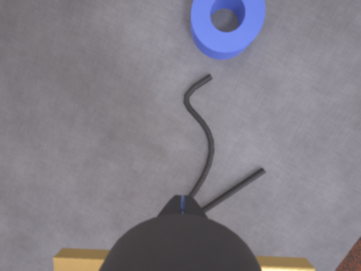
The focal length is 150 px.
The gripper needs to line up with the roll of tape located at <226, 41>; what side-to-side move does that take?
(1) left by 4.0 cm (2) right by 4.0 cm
2
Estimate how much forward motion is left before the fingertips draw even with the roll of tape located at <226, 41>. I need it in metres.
0.024 m
